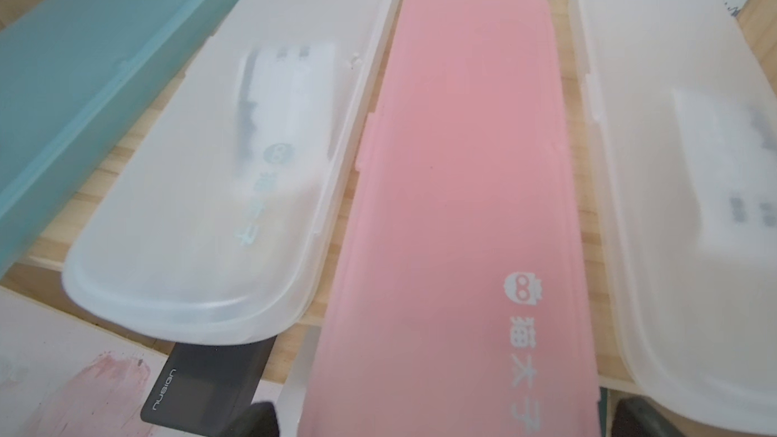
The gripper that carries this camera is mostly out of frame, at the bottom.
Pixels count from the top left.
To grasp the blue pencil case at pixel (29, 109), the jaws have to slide left.
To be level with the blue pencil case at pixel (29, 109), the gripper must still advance eight centimetres.
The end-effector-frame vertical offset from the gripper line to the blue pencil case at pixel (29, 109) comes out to five centimetres up.
